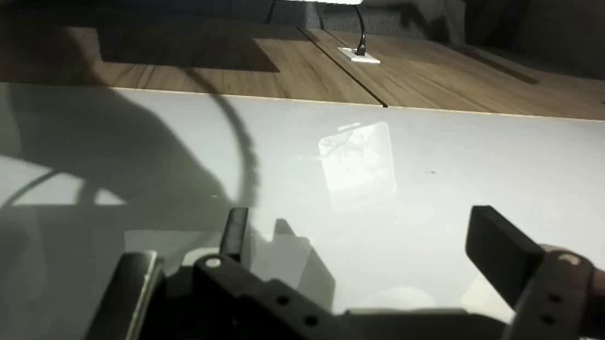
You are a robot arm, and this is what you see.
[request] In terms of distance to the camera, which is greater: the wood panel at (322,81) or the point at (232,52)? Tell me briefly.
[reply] Probably the point at (232,52).
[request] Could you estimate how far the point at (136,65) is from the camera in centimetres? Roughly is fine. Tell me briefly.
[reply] Close to 77 cm.
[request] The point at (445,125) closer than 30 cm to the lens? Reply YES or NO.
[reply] NO
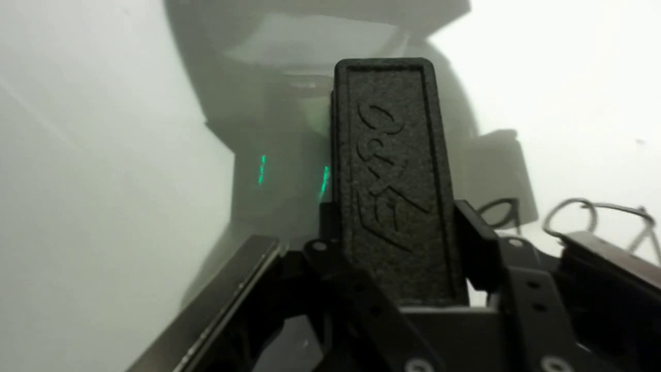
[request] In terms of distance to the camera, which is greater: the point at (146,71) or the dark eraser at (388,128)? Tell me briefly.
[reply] Probably the point at (146,71).
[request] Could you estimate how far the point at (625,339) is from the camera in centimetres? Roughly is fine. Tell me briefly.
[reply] Close to 10 cm.
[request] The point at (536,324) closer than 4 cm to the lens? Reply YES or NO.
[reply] NO
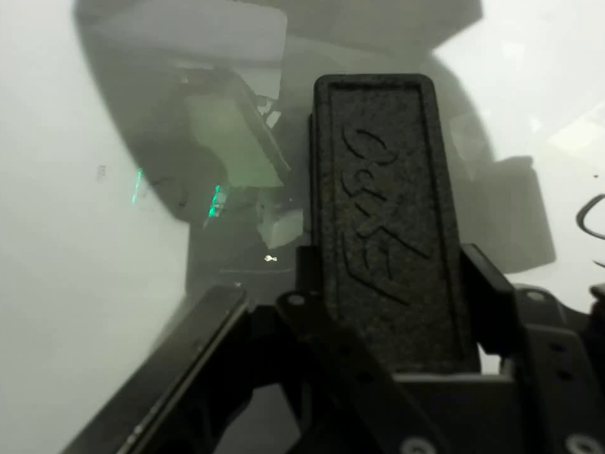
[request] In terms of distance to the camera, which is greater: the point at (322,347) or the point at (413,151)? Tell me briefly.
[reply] Probably the point at (413,151).
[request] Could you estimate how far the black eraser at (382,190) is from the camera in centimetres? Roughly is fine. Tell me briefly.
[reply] Close to 16 cm.
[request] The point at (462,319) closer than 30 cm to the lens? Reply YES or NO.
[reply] YES
